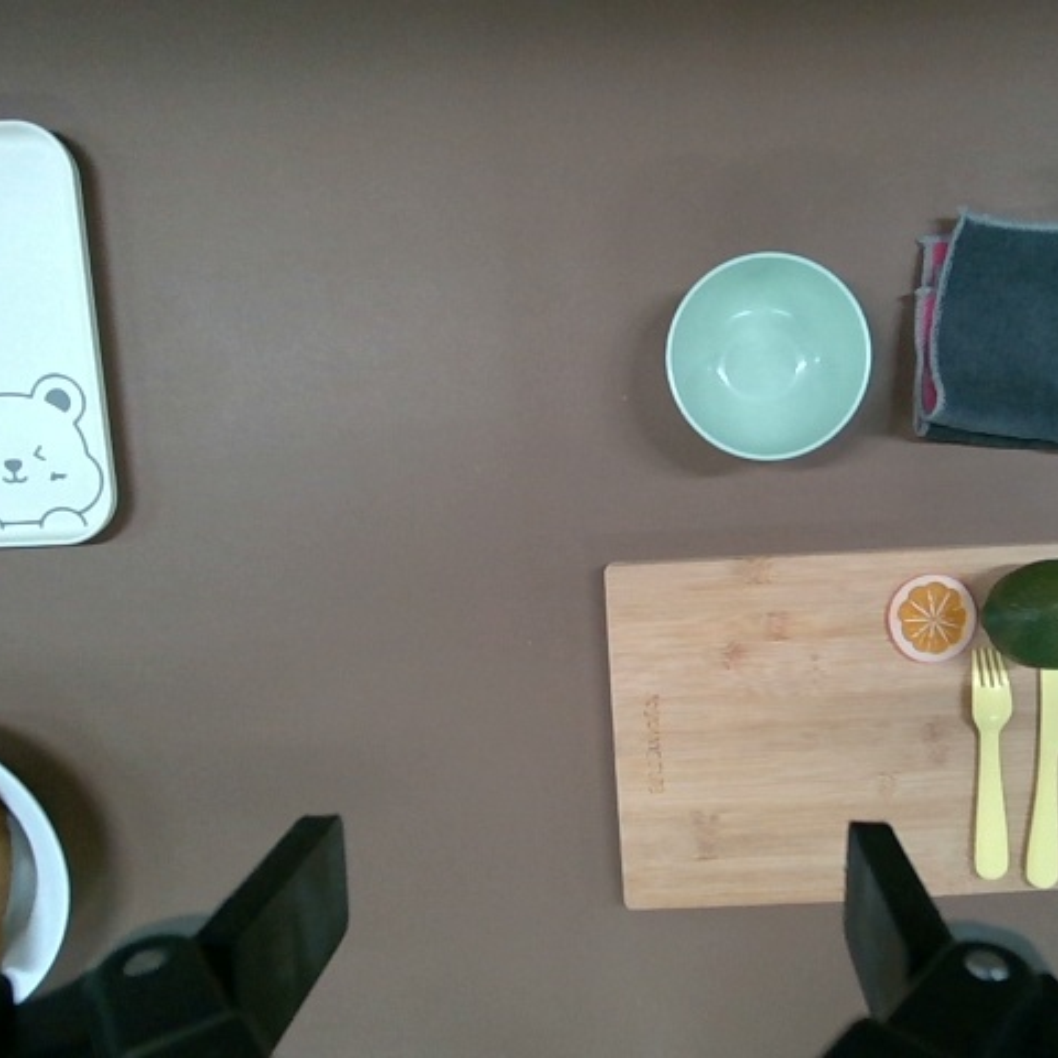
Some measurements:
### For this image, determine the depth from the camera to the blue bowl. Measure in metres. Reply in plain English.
The photo places the blue bowl at a depth of 0.535m.

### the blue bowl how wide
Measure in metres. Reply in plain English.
The blue bowl measures 0.120m across.

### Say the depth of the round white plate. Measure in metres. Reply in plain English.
In camera coordinates, the round white plate has a depth of 0.577m.

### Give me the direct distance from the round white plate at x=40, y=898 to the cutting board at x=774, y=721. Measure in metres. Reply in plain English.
The Euclidean distance from the round white plate at x=40, y=898 to the cutting board at x=774, y=721 measures 0.514m.

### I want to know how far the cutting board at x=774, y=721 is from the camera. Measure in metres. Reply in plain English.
The distance from the camera to the cutting board at x=774, y=721 is 0.565m.

